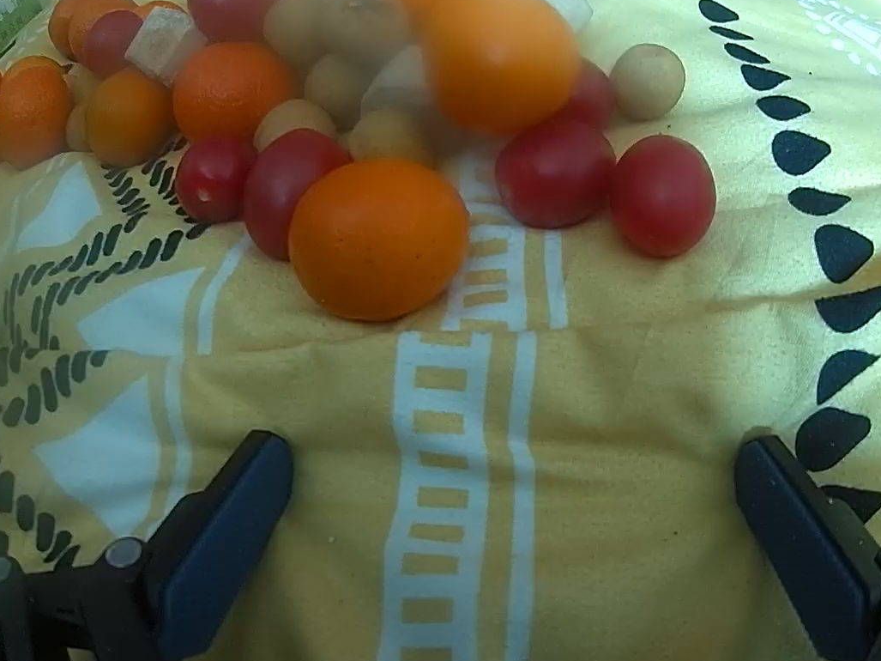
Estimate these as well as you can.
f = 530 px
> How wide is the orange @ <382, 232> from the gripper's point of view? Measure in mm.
38
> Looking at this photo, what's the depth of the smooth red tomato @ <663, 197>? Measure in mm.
111
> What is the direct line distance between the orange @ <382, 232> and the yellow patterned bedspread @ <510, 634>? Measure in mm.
78
